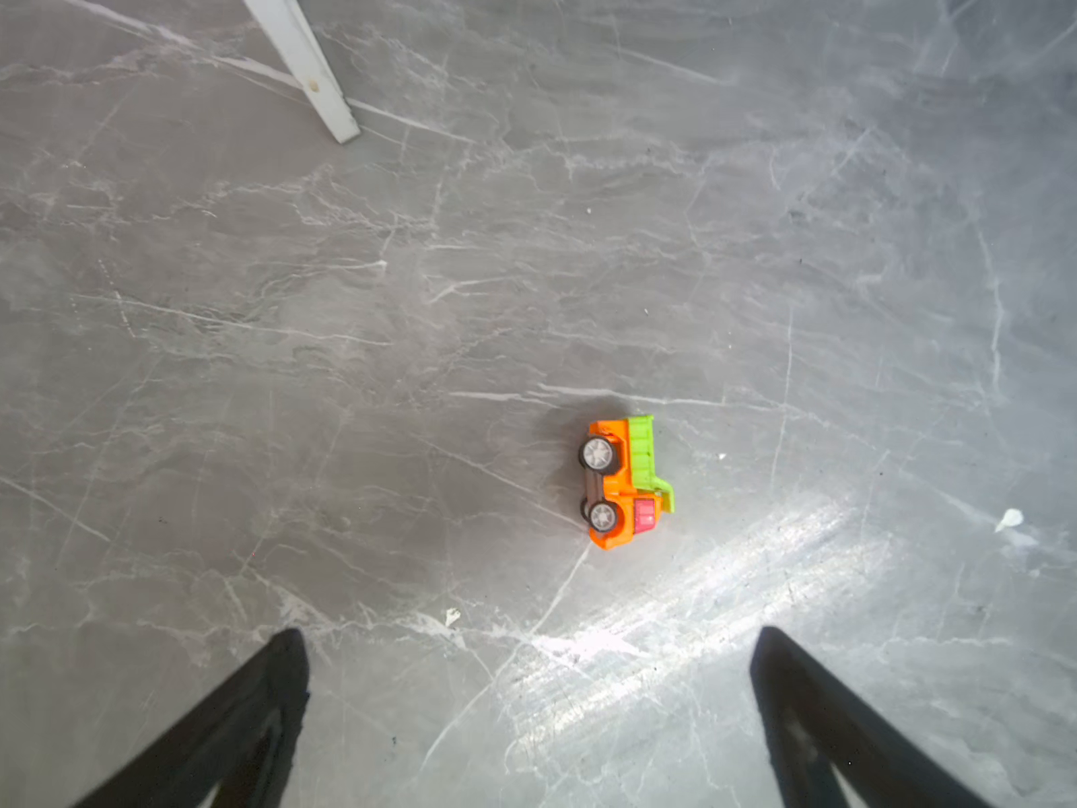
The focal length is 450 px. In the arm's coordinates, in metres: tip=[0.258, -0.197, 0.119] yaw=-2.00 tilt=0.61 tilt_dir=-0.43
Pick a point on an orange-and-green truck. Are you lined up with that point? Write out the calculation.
Orange-and-green truck: at (625, 495)
Where the gripper would land if lowered vertically: (533, 554)
Error right in the picture ~ 0.036 m
Error up in the picture ~ 0.025 m
Picture right, in the arm's axes = (cos(yaw), sin(yaw)) = (cos(-2.00), sin(-2.00)) = (-0.416, -0.909)
Picture up, in the arm's axes = (-sin(yaw), cos(yaw)) = (0.909, -0.416)
Move = error right * picture right + error up * picture up = 0.036 * (-0.416, -0.909) + 0.025 * (0.909, -0.416) = (0.008, -0.043) m
Target = tip + move = (0.258, -0.197) + (0.008, -0.043) = (0.266, -0.240) m
Distance to move = sqrt(0.008**2 + (-0.043)**2) = 0.044 m
Lined up (within 0.02 m)? 0.044 >= 0.02, so no
